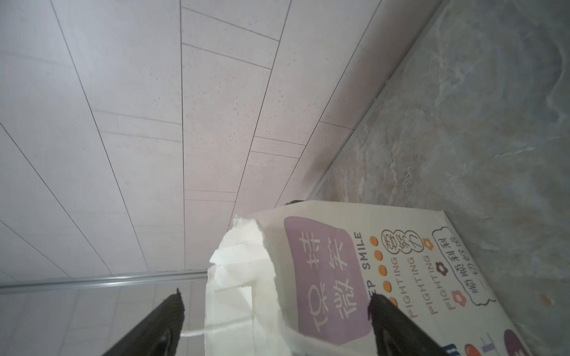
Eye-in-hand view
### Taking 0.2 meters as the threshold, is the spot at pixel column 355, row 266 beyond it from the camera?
no

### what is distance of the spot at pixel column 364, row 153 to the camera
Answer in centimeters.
~37.9 centimeters

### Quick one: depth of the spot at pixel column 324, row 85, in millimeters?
~352 millimeters

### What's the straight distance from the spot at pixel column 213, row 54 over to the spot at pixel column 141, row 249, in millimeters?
~623 millimeters

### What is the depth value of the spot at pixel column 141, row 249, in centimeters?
~65.6 centimeters

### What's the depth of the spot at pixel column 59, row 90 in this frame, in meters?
~0.285 meters

